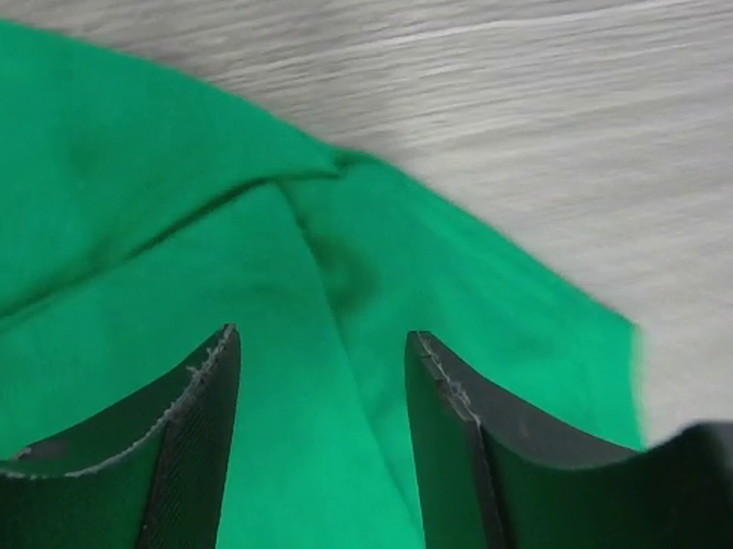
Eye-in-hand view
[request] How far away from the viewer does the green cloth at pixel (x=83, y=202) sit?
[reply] Approximately 0.172 meters
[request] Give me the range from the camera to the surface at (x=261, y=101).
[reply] Approximately 0.178 meters
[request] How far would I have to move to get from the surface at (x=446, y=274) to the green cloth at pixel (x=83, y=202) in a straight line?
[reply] Approximately 0.116 meters
